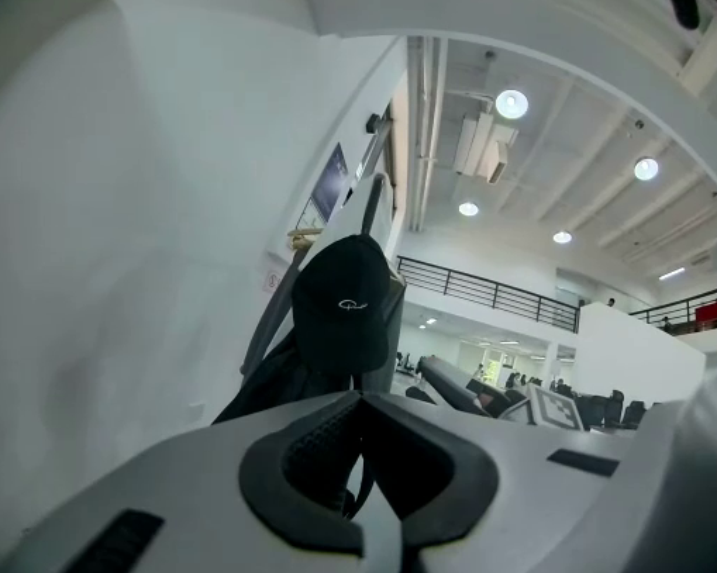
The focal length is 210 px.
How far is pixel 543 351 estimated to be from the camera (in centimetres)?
588.8

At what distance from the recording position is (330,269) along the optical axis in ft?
1.11

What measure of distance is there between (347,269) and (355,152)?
5.242ft

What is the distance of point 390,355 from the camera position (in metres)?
0.78

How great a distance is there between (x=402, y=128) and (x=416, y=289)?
437.9cm

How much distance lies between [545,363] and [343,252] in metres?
7.86

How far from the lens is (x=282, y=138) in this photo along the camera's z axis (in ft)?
2.67

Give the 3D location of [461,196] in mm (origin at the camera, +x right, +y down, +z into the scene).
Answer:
(3314, -2924, 6217)

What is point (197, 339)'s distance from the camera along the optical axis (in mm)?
688

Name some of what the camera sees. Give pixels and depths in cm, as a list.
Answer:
- railing (485, 292): 600.0 cm

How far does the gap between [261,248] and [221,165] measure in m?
0.41

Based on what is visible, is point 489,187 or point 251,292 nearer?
point 251,292

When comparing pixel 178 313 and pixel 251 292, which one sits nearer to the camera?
pixel 178 313

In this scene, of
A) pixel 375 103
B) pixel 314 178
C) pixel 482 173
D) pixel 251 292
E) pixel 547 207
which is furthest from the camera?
pixel 547 207

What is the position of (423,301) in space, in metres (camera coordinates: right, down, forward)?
(1.956, 0.466, 6.275)

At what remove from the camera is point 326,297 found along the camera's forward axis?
33.4 cm

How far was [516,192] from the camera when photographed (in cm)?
546.7

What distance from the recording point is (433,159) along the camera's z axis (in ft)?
13.13
